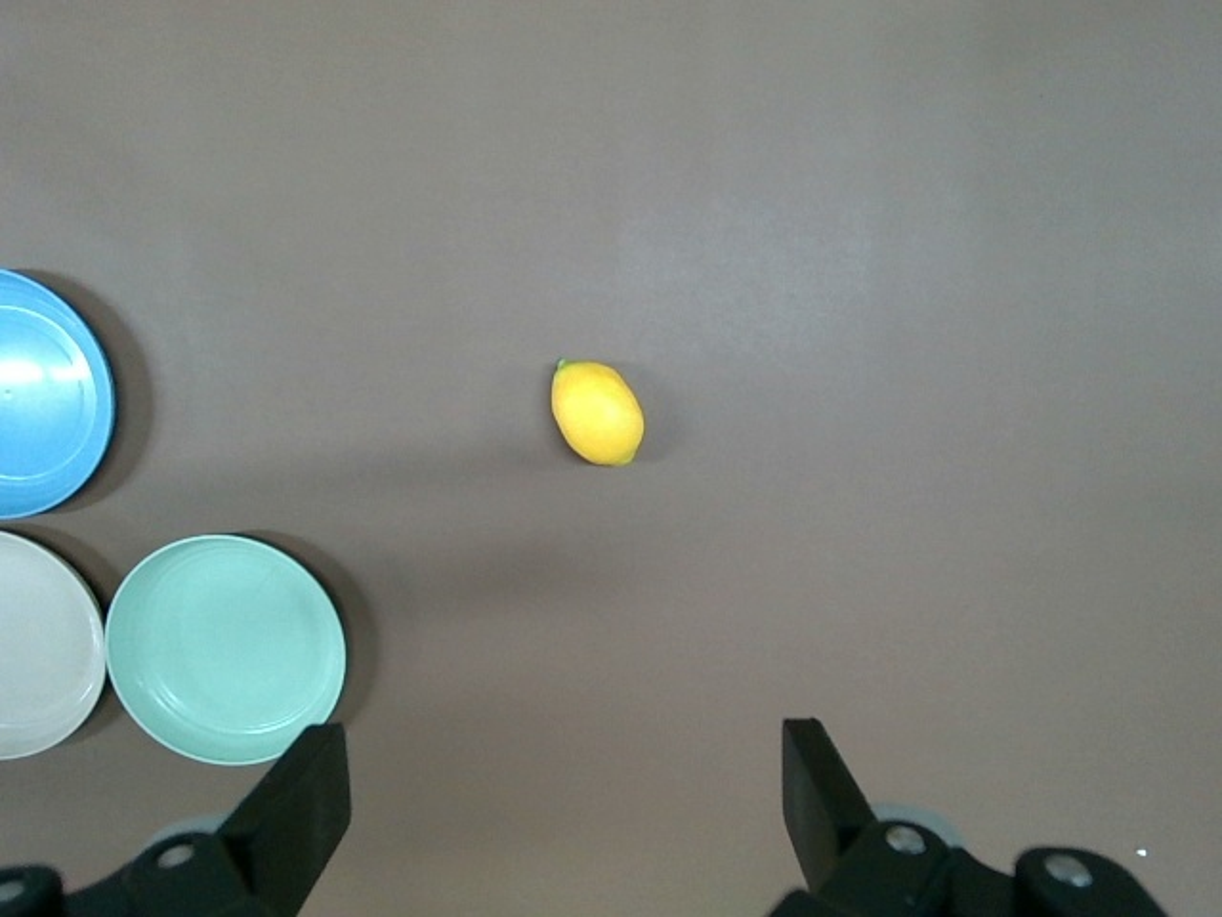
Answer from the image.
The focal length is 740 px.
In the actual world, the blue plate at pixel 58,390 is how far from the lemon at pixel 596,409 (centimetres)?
43.4
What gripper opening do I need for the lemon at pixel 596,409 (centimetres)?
6.6
